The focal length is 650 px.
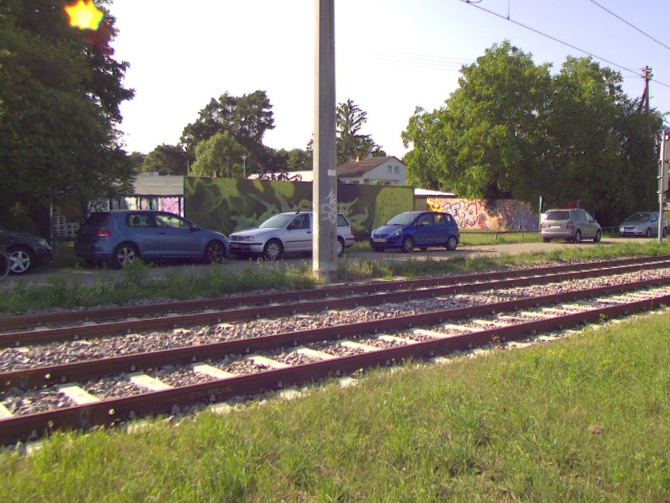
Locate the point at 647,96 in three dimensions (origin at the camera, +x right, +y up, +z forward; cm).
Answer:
(2303, 1096, 4736)

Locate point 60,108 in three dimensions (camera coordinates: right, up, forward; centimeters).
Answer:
(-715, 358, 1692)

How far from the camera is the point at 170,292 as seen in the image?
11225 mm

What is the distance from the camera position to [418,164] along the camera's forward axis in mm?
48628

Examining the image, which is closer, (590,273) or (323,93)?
(323,93)

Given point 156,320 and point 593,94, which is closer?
point 156,320

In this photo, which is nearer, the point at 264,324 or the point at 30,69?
the point at 264,324

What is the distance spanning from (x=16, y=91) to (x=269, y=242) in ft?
25.9

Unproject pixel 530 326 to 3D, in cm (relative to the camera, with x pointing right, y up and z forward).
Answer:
(244, -90, 817)

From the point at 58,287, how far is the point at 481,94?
37881 mm

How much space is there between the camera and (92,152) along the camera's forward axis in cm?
1913

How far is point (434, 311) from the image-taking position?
396 inches

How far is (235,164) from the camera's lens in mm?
74814

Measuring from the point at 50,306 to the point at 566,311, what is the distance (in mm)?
7991

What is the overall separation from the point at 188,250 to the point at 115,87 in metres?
17.3

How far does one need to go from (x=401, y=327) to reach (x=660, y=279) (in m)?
8.46

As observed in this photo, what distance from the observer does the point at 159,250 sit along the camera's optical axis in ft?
54.6

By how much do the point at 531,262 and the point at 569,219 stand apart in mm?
13763

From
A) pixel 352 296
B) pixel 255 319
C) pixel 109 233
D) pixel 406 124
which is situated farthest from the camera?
pixel 406 124

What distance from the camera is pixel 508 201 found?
50.4 metres

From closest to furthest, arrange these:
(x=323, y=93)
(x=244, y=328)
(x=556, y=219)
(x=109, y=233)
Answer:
(x=244, y=328) → (x=323, y=93) → (x=109, y=233) → (x=556, y=219)

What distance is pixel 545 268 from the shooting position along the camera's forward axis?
1734cm

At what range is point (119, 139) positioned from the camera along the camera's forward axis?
22.0 metres
